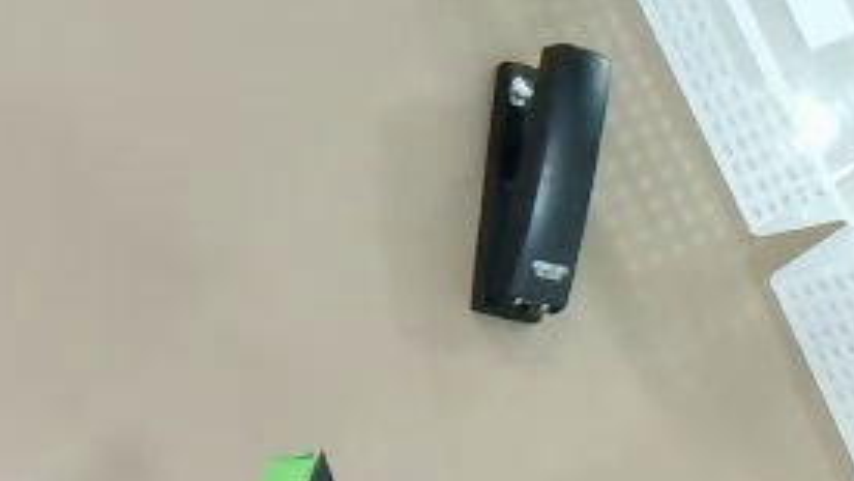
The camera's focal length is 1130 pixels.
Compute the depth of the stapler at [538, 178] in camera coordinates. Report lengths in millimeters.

462

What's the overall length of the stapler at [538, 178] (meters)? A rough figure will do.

0.12

